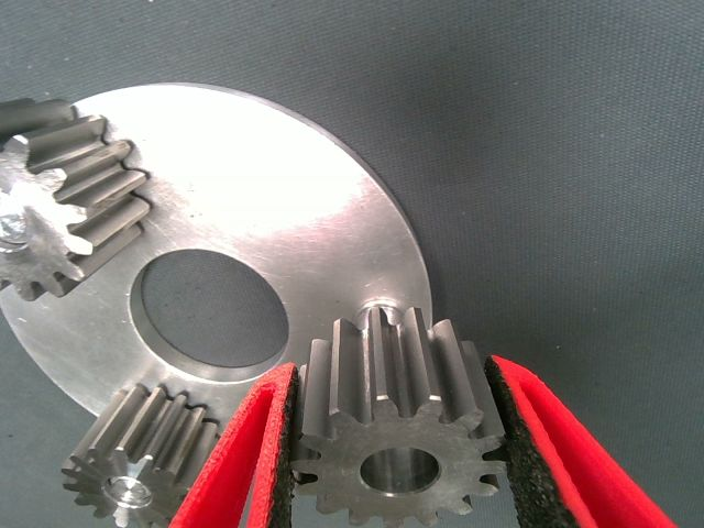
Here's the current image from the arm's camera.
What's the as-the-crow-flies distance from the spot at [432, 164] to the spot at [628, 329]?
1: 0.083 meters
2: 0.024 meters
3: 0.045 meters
1
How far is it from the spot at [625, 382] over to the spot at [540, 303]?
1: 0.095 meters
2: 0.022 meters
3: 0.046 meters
3
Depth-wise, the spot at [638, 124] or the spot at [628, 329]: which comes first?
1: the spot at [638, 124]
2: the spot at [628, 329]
1
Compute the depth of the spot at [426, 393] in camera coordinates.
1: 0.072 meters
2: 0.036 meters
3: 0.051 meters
1
